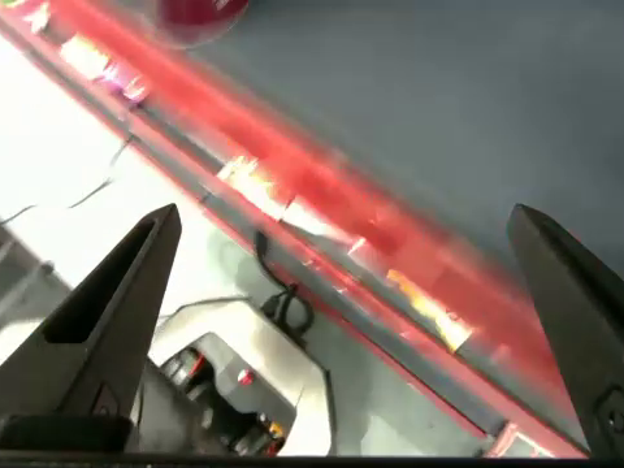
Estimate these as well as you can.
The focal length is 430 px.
distance from camera to the point at (105, 30)? Round it. Answer in a sentence.
The point at (105, 30) sits about 26 centimeters away.

distance from camera to the point at (281, 304)? Round it. Answer in a sentence.
The point at (281, 304) sits about 102 centimeters away.

distance from camera to the point at (343, 397)? Round it. Answer in a sentence.
The point at (343, 397) sits about 106 centimeters away.

distance from camera to the point at (311, 306)? Round it. Answer in a sentence.
The point at (311, 306) sits about 110 centimeters away.

